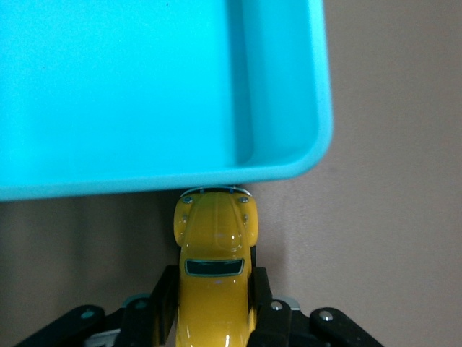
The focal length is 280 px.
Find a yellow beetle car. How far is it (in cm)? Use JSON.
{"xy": [215, 225], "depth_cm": 13.9}
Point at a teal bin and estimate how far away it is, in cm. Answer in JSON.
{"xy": [138, 95], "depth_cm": 16.6}
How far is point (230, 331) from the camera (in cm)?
12.8
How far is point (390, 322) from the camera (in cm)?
16.6
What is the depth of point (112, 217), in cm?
16.3
